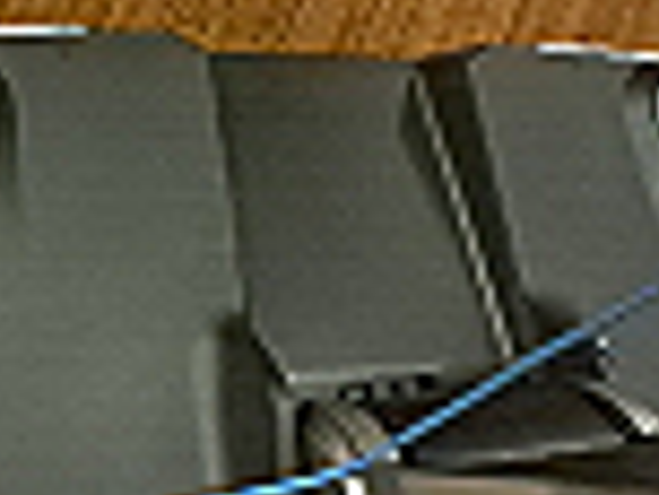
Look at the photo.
Prompt: i need the depth for point 13,360
Response: The depth at point 13,360 is 38.9 centimeters.

Prompt: How far does the camera sit from point 446,481?
Response: The depth at point 446,481 is 33.9 centimeters.

Prompt: Can you tell how far point 637,264 is from the camera?
Response: From the viewpoint of this photo, point 637,264 is 59.0 centimeters away.

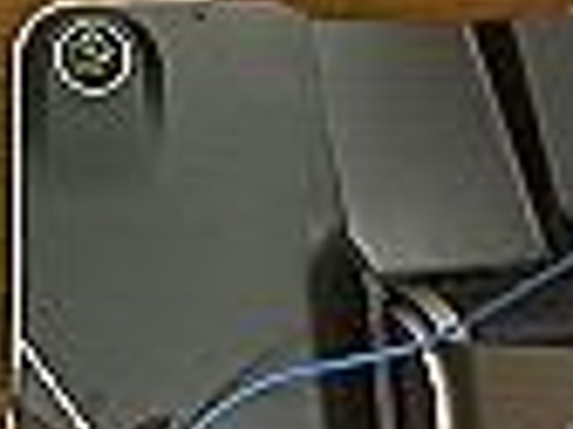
Prompt: i need the depth for point 51,139
Response: The depth at point 51,139 is 42.5 centimeters.

Prompt: How far does the camera sit from point 358,343?
Response: The depth at point 358,343 is 43.7 centimeters.

Prompt: Can you tell how far point 289,275 is from the camera?
Response: From the viewpoint of this photo, point 289,275 is 44.2 centimeters away.

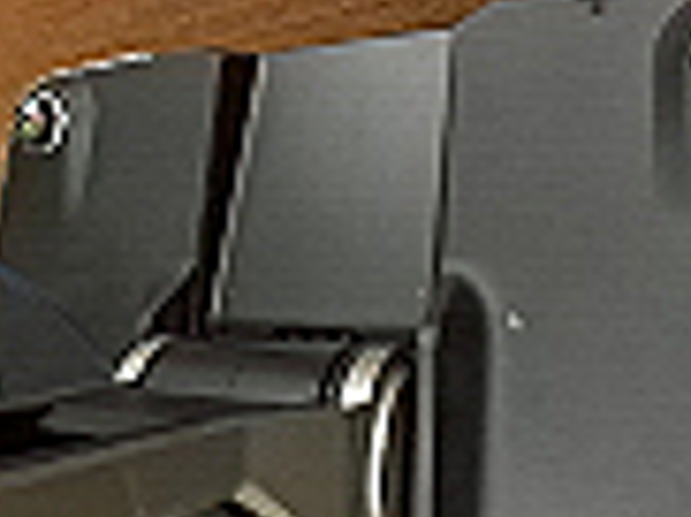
Prompt: i need the depth for point 550,41
Response: The depth at point 550,41 is 44.2 centimeters.

Prompt: How far does the camera sit from point 672,269?
Response: The depth at point 672,269 is 39.7 centimeters.

Prompt: Can you tell how far point 588,452 is from the camera?
Response: From the viewpoint of this photo, point 588,452 is 40.3 centimeters away.

